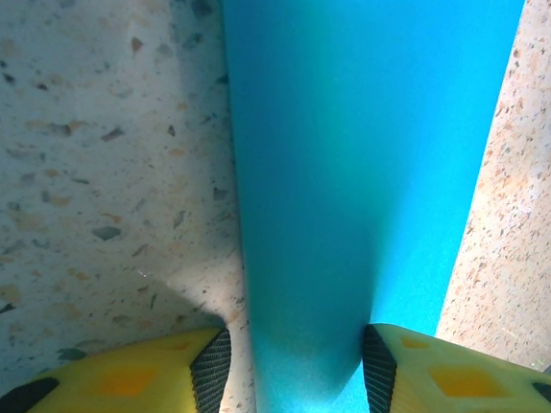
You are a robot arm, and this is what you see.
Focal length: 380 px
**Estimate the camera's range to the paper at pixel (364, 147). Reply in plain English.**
Relative to the camera, the paper at pixel (364, 147) sits at a depth of 75 mm.

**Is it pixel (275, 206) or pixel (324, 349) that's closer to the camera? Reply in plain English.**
Between pixel (275, 206) and pixel (324, 349), the one that comes first in depth is pixel (275, 206).

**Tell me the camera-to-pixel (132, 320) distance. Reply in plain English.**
In this image, the depth of pixel (132, 320) is roughly 77 mm.

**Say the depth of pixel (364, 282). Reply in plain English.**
The depth of pixel (364, 282) is 93 mm.

